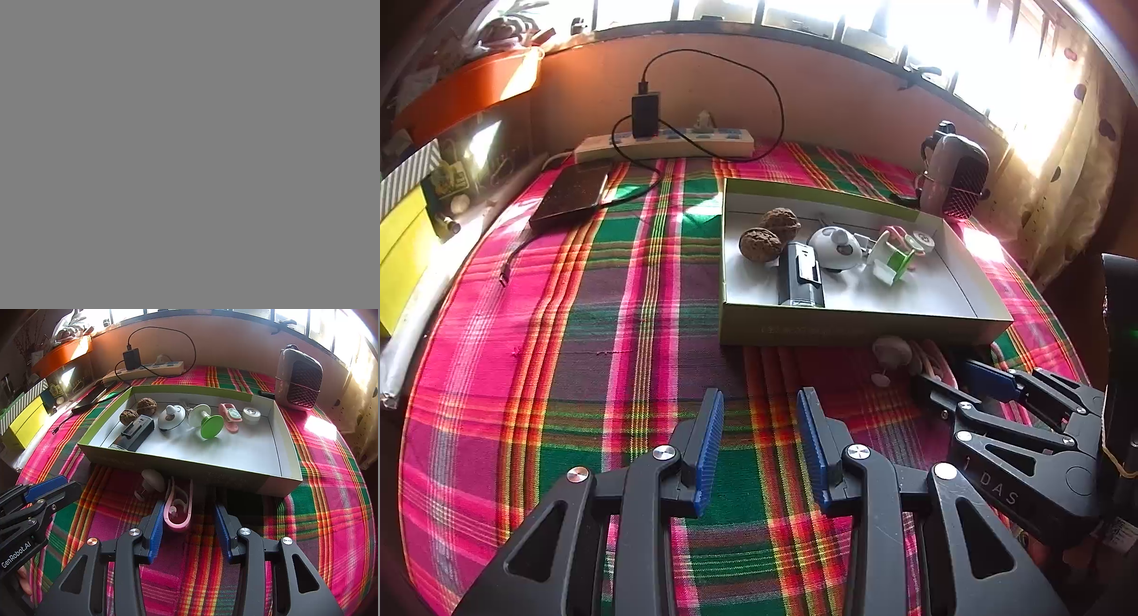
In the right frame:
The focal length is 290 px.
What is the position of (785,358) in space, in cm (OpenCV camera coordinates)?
(1.5, 2.1, 16.7)

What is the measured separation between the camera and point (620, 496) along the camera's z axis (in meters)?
0.062

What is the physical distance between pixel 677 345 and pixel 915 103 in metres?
0.620

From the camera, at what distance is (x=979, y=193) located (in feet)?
1.028

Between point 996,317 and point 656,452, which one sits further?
point 996,317

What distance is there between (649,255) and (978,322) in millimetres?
251

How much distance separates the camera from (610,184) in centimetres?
27.7

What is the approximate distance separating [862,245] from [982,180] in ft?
0.923

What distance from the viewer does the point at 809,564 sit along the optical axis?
9.7cm

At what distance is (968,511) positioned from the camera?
48mm

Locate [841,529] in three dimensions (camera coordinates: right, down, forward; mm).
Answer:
(40, 99, 110)

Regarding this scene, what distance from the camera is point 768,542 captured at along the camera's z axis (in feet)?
0.341

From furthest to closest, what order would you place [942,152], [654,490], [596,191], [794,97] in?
[794,97] → [942,152] → [596,191] → [654,490]

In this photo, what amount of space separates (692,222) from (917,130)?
0.539 m

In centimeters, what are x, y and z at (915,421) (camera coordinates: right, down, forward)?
(9.4, 6.0, 15.1)

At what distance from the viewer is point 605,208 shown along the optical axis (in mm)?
240

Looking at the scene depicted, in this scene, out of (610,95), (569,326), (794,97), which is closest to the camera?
(569,326)

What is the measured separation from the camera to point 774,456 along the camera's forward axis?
5.16 inches

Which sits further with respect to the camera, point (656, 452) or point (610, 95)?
point (610, 95)

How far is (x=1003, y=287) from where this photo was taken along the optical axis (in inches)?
11.07

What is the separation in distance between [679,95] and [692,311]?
0.425m

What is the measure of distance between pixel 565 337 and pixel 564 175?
25.3 cm

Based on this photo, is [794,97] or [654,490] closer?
[654,490]
